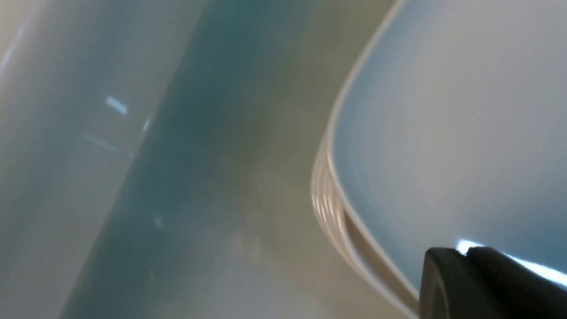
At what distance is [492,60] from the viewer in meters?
0.220

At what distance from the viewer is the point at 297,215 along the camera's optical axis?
24.5 cm

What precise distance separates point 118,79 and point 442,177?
0.166 m

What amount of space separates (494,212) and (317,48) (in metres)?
0.127

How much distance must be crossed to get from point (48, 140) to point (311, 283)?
5.91 inches

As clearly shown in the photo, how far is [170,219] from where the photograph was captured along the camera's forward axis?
23.3cm

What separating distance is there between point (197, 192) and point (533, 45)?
0.180 m

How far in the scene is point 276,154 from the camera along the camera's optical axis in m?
0.248

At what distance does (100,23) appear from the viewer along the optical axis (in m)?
0.239

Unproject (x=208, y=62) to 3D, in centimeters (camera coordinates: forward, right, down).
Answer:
(24.9, -4.0, -5.2)

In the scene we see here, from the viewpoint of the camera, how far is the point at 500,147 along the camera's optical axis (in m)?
0.214

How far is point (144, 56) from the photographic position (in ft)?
0.792

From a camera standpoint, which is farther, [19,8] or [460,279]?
[19,8]

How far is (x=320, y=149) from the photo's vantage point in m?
0.247

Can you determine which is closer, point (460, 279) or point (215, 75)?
point (460, 279)

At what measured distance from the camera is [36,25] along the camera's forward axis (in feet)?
0.762

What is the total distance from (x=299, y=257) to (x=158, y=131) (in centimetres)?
9.8

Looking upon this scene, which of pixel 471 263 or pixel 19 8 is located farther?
pixel 19 8

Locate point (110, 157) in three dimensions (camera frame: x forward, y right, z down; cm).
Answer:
(23.1, -8.6, -0.1)

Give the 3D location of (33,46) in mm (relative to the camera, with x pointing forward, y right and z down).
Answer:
(231, -124, -56)

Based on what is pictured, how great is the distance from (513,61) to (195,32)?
0.161 metres
